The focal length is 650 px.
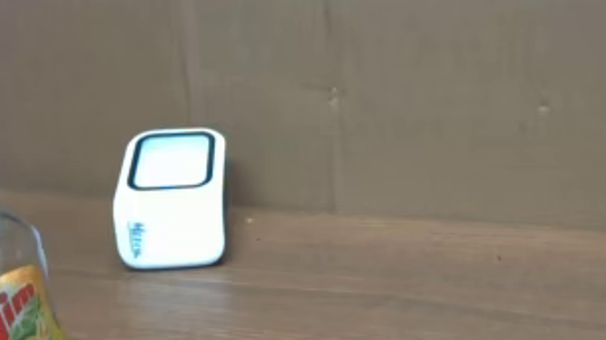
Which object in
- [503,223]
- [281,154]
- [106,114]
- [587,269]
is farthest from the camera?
[106,114]

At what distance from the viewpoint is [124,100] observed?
695 millimetres

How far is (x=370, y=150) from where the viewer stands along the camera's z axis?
626 millimetres

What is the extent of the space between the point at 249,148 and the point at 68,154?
219mm

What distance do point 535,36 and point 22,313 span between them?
1.453 ft

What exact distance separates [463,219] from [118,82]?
37.8cm

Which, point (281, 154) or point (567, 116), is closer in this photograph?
point (567, 116)

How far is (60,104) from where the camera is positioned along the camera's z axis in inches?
28.42

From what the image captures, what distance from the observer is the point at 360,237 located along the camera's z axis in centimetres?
59.6

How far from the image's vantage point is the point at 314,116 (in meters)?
0.633

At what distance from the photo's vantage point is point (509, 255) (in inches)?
21.41

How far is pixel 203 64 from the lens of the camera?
652 millimetres

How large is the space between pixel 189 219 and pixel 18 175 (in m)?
0.336

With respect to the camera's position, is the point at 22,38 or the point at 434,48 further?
the point at 22,38

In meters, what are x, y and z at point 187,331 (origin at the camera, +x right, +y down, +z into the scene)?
(-0.082, 0.116, 0.461)

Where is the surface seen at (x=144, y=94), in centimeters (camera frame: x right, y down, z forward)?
(-16.0, -7.5, 68.5)

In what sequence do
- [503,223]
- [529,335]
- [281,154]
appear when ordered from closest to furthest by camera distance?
[529,335], [503,223], [281,154]

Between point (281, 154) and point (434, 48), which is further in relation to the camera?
point (281, 154)

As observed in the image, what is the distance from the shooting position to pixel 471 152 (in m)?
0.595

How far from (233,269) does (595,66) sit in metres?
0.351

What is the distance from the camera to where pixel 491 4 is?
550 millimetres

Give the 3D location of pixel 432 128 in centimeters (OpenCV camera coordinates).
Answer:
(12.1, -3.8, 60.0)

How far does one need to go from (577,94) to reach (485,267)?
171 mm
